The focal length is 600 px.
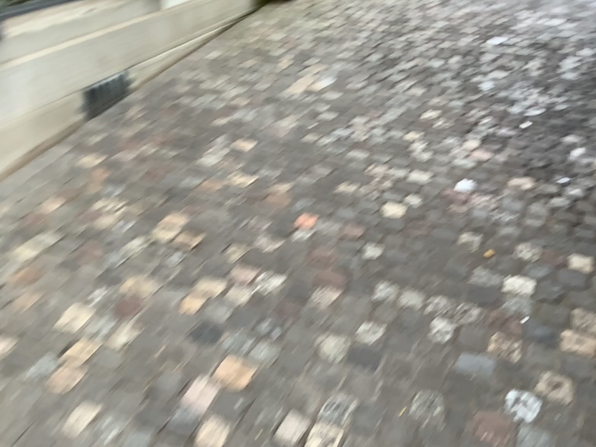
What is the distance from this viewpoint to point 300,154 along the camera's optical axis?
2.82 m

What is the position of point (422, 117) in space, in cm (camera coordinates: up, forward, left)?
(56, 315, -65)

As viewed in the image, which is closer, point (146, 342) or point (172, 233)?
point (146, 342)

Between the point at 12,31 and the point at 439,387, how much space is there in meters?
2.36

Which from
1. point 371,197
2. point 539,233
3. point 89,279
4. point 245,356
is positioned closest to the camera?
point 245,356

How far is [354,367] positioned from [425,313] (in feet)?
1.09

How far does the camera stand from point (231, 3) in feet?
14.2

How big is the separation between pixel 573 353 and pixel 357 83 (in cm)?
219

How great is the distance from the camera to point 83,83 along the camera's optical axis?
10.1 ft

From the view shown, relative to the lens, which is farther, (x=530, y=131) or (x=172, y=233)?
(x=530, y=131)

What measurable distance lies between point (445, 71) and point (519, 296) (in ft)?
6.78

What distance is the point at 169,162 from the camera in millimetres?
2770

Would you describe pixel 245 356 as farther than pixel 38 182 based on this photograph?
No

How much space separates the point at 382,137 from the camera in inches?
117

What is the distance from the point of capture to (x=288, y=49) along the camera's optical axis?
4.14 meters

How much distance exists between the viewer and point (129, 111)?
329cm

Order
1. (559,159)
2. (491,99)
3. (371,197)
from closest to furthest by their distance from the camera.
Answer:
(371,197) → (559,159) → (491,99)

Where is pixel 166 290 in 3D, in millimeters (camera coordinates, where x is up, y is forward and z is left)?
(-228, 2045, 446)

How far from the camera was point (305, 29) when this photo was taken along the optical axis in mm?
4575

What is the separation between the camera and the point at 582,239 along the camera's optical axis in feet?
7.46

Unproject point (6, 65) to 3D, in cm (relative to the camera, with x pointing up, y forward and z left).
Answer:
(69, 264, 128)

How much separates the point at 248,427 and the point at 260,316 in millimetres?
424

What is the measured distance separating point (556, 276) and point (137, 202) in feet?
5.34
